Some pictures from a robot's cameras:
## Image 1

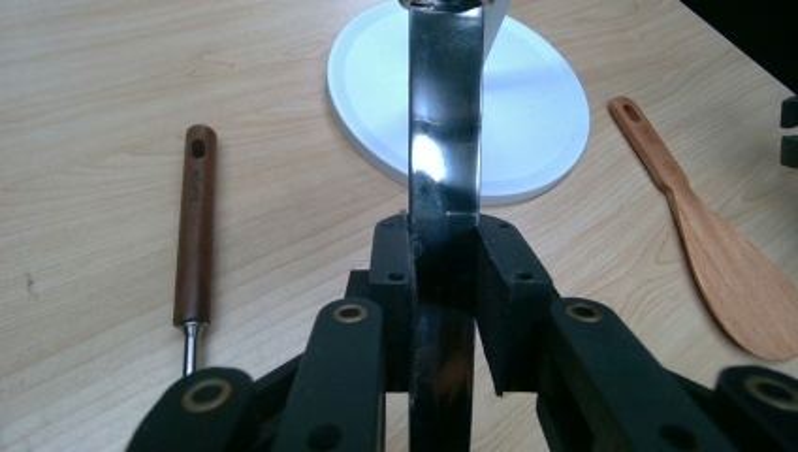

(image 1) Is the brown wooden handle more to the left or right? left
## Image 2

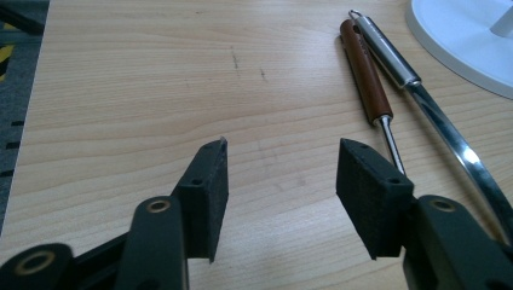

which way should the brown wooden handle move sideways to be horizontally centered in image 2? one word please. left
